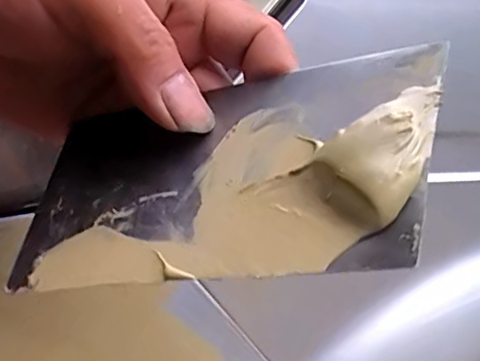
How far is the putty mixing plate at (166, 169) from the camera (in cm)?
17.6
